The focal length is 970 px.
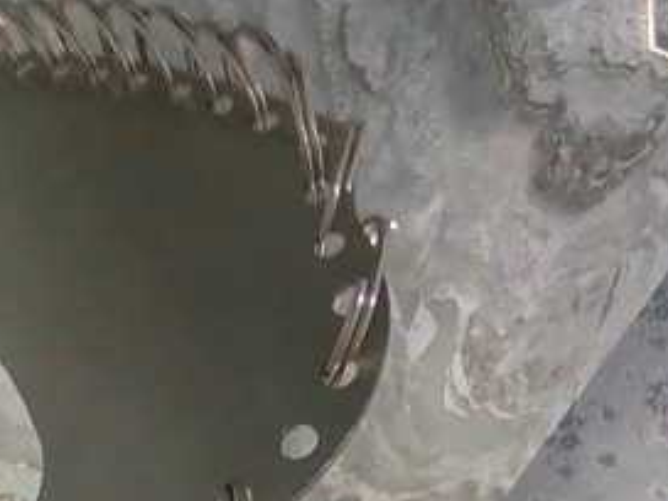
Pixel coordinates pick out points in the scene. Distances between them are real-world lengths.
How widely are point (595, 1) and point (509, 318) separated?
0.17 m

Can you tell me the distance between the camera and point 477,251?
0.45 m

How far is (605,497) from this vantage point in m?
0.68

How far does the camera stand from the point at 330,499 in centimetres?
47.0

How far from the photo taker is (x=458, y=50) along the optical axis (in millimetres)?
362

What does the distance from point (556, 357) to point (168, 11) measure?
38.1 cm

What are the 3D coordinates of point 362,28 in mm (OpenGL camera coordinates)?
(8, 71, -321)

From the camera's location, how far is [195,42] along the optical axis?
0.28 meters

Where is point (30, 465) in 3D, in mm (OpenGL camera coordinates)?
(-101, -71, -309)

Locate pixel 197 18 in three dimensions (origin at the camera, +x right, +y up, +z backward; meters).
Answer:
(-0.038, 0.064, -0.272)

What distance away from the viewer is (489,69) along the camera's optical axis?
38.4 cm

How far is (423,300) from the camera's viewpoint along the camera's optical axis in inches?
17.14

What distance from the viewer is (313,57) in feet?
1.02

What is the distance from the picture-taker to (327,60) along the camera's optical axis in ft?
1.04
